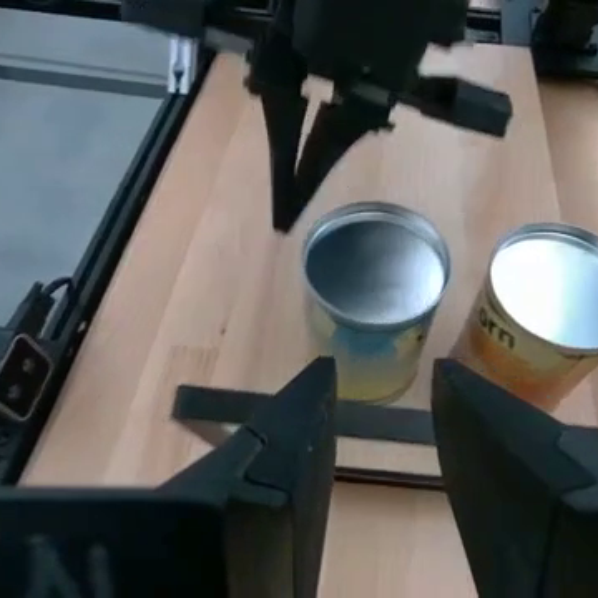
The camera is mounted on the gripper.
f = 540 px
the silver-topped can at x=376, y=249 observed depth:
24.4cm
